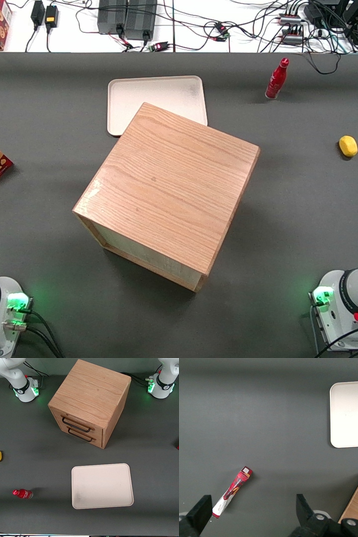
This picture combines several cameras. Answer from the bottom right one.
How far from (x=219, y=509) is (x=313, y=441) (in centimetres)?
47.0

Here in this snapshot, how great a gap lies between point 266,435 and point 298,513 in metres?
0.50

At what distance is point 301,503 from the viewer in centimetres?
12.8

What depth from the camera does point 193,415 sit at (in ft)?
2.01

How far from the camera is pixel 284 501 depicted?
0.65m

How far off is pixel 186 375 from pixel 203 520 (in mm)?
665

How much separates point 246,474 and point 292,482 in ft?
0.71

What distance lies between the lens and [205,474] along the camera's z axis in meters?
0.64

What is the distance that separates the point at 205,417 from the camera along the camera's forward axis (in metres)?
0.61

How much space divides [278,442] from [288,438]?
47mm

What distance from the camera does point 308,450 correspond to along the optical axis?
0.63m

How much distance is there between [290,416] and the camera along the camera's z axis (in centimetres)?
61.7

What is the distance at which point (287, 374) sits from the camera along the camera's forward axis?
0.60 meters

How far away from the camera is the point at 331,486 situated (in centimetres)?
64.5

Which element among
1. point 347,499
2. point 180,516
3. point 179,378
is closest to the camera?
point 180,516

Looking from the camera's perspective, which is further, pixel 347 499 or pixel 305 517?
pixel 347 499

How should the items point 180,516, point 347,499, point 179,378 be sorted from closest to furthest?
point 180,516
point 179,378
point 347,499

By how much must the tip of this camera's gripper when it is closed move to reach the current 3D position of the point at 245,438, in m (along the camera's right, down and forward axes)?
(-0.080, -0.094, 0.462)

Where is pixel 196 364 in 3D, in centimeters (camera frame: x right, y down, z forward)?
(-30.0, -34.5, 59.5)

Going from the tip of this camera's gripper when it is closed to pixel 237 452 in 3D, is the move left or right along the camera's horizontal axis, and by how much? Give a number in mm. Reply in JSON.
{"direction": "left", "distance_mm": 117}

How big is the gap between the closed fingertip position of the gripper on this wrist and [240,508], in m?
0.55

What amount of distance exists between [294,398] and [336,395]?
173mm

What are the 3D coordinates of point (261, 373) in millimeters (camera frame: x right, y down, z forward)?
(-31, -307, 601)

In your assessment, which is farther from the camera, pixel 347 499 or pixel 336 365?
pixel 347 499

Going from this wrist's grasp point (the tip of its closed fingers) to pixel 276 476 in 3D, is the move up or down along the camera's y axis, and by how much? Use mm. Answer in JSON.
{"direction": "down", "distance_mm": 75}

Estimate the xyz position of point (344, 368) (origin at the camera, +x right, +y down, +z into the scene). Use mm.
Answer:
(309, -324, 602)

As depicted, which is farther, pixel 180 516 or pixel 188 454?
pixel 188 454
